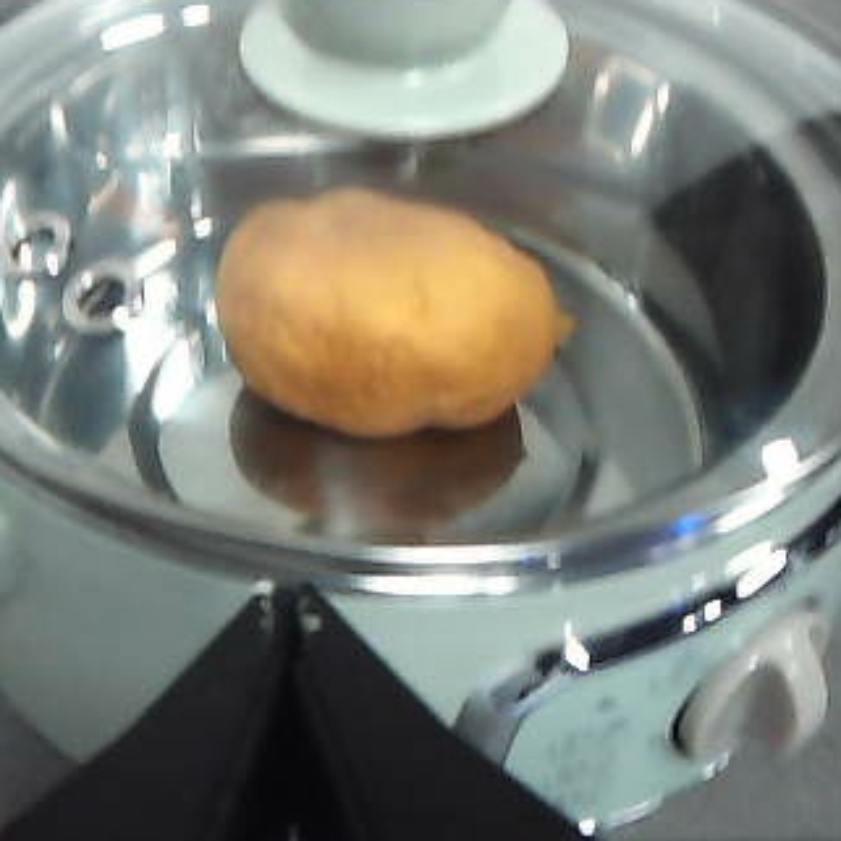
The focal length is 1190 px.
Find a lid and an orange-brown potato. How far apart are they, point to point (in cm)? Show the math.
Lid: at (729, 205), depth ≈ 32.1 cm
Orange-brown potato: at (381, 315), depth ≈ 29.2 cm
Difference across the image ≈ 10.1 cm
Depth difference = 32.1 − 29.2 = 2.9 cm
Distance = √(difference across the image² + depth difference²) = √(10.1² + 2.9²) = 10.5 cm
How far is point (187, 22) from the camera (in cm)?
34.6
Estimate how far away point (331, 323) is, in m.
0.295
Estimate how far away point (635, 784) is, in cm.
24.3
